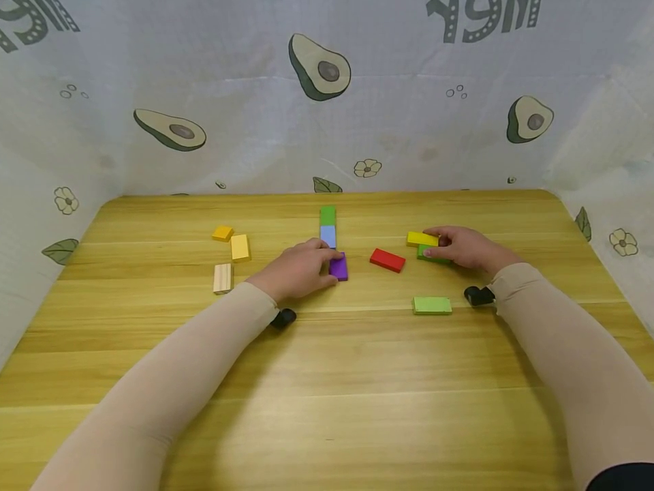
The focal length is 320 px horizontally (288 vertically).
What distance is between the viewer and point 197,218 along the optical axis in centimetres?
66.9

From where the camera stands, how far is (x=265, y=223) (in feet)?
2.155

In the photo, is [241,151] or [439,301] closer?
[439,301]

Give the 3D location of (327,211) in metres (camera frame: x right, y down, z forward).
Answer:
(0.002, -0.078, 0.656)

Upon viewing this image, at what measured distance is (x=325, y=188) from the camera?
0.697m

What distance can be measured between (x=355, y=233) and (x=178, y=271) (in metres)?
0.334

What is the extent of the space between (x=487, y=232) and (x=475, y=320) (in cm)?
22.5

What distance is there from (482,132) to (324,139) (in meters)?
0.290

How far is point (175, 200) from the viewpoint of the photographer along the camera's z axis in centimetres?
70.6

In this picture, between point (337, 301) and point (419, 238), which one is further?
point (419, 238)

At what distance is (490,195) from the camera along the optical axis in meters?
0.678

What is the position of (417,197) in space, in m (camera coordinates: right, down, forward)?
(0.200, -0.117, 0.685)

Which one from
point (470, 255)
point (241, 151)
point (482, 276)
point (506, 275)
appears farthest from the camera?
point (241, 151)

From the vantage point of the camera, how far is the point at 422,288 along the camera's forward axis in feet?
1.795

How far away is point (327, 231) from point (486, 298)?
0.314m

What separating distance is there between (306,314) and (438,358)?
0.220 metres

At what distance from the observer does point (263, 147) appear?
0.597 m

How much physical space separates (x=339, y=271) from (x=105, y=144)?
1.565ft

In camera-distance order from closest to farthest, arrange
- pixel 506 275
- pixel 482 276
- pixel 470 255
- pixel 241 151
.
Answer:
1. pixel 506 275
2. pixel 470 255
3. pixel 482 276
4. pixel 241 151

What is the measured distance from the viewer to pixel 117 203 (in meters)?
0.694

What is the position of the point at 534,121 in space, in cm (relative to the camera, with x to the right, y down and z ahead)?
(37.0, -24.5, 54.1)

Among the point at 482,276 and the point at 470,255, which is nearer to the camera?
the point at 470,255

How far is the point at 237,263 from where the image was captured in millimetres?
602
